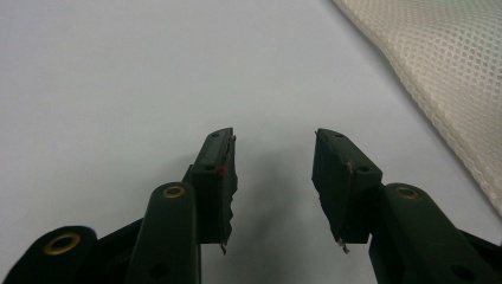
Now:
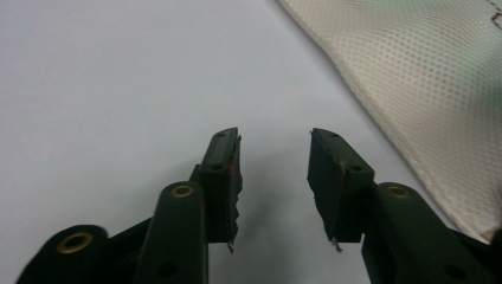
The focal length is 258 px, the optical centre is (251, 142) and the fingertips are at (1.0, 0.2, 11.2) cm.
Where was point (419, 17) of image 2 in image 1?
[488, 13]
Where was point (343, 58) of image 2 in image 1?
[400, 55]
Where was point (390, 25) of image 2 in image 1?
[454, 21]
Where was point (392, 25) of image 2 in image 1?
[456, 21]
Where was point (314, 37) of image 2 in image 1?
[366, 31]
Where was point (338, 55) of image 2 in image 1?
[393, 51]
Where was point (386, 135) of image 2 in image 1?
[445, 140]
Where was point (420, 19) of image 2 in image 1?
[489, 15]
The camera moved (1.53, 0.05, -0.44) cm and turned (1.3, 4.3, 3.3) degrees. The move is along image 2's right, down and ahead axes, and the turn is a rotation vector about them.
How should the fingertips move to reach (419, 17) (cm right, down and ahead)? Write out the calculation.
In image 1: (488, 13)
Lens distortion: small
With the camera's turn undone = (488, 13) rotated by (-1.3, -4.3, -3.3) degrees = (445, 16)
Disparity in x = 445 − 419 = 26 px
Pixels from centre = 445 − 251 = 194 px
Depth = (focal length × move right − pixels from centre × move ahead) ÷ disparity = (258 × 1.53 − 194 × (-0.44)) ÷ 26 = (394.74 − (-85.36)) ÷ 26 = 480.1 ÷ 26 = 18.5 cm
Right of the camera ≈ 12.2 cm
Down from the camera ≈ -9.1 cm
Offset = (right, down, depth) − fingertips = (12.2, -9.1, 18.5) − (1.0, 0.2, 11.2) = (11.2, -9.3, 7.3) cm
Would the fingertips close on that exact spot? no
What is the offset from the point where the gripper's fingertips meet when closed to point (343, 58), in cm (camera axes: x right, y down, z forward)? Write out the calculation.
In image 1: (400, 55)
Lens distortion: small
With the camera's turn undone = (400, 55) rotated by (-1.3, -4.3, -3.3) degrees = (369, 57)
Disparity in x = 369 − 343 = 26 px
Pixels from centre = 369 − 251 = 118 px
Depth = (focal length × move right − pixels from centre × move ahead) ÷ disparity = (258 × 1.53 − 118 × (-0.44)) ÷ 26 = (394.74 − (-51.92)) ÷ 26 = 446.66 ÷ 26 = 17.2 cm
Right of the camera = (x − centre x) × depth ÷ focal length = (343 − 251) × 17.2 ÷ 258 = 6.1 cm
Down from the camera = (y − centre y) × depth ÷ focal length = (58 − 142) × 17.2 ÷ 258 = -5.6 cm
Offset = (right, down, depth) − fingertips = (6.1, -5.6, 17.2) − (1.0, 0.2, 11.2) = (5.1, -5.8, 6.0) cm
Would the fingertips close on that exact spot? no
